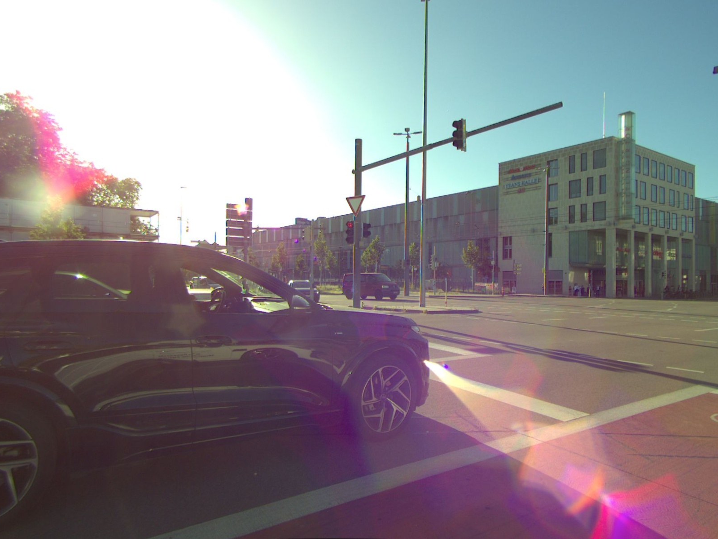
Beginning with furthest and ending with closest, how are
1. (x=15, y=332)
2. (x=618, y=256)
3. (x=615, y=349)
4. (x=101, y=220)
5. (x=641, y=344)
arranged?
(x=618, y=256)
(x=101, y=220)
(x=641, y=344)
(x=615, y=349)
(x=15, y=332)

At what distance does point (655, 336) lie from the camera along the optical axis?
11.1 meters

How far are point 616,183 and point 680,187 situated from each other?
21170 mm

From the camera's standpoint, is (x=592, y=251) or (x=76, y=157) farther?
(x=592, y=251)

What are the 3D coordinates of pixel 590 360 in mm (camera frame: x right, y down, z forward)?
(4013, 1523, 7916)

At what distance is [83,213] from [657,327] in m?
46.8

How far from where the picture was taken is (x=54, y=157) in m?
48.8

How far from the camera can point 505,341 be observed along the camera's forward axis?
9776 millimetres

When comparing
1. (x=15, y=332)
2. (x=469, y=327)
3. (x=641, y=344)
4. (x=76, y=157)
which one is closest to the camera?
(x=15, y=332)

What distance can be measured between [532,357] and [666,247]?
288ft

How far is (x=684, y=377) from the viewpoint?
6.83 meters

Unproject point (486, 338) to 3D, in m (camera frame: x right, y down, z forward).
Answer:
(2.86, 1.49, 10.10)

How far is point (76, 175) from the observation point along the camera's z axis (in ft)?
169

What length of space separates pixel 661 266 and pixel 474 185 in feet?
101

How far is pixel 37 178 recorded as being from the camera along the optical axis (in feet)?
157

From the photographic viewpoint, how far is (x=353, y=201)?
1632 cm

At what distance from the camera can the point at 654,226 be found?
2749 inches

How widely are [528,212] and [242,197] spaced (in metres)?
52.0

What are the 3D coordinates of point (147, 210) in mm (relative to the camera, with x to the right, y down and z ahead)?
(-23757, -6355, 48481)

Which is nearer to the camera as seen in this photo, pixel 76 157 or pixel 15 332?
pixel 15 332

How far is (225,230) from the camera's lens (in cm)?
3200

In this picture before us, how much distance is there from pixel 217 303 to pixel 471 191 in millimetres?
79236

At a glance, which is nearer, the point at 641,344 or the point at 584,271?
the point at 641,344
